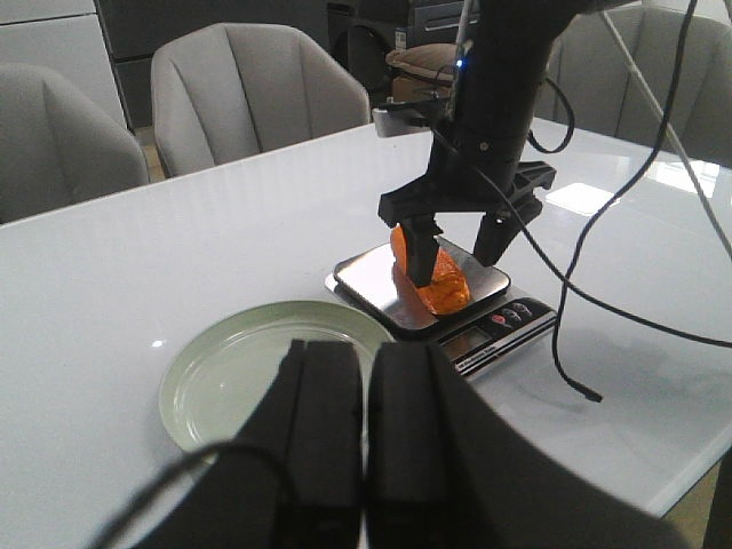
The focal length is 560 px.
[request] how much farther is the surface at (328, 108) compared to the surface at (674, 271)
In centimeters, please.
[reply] 66.3 cm
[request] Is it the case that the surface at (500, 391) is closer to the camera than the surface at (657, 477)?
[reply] nope
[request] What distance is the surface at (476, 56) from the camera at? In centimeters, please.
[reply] 36.9 cm
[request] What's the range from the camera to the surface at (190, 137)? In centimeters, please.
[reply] 114.6 cm
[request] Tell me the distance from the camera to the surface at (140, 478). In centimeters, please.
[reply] 41.3 cm
